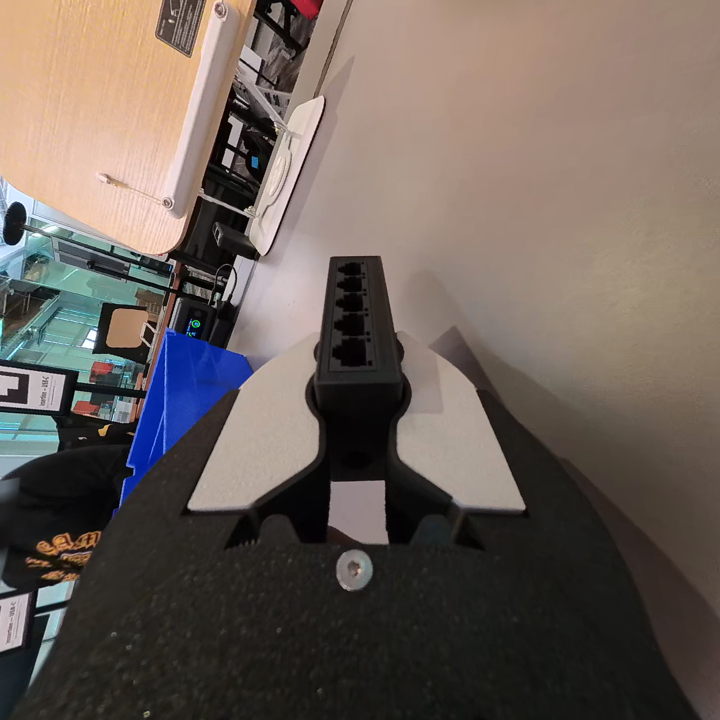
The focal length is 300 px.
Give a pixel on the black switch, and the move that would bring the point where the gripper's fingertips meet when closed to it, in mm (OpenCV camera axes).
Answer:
[356,323], offset (0, -2, -39)

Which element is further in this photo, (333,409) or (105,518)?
(105,518)

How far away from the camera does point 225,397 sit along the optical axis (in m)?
0.090

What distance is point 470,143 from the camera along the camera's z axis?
17.9 cm

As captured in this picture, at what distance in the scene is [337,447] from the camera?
0.098 meters

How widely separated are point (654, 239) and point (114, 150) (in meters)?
0.505

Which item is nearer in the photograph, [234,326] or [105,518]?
[234,326]

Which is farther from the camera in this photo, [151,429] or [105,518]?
[105,518]

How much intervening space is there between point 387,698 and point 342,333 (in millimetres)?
78

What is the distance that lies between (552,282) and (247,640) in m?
0.146

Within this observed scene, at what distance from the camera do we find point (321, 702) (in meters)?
0.037

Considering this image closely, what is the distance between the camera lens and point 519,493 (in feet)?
0.212

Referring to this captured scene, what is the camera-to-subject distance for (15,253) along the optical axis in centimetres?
433.4

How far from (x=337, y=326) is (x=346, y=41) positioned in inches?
19.15

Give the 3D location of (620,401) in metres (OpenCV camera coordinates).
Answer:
(0.087, 0.014, 0.101)

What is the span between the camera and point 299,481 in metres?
0.067

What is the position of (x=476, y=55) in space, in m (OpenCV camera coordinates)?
(0.074, -0.192, 0.190)

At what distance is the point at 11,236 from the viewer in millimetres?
2791
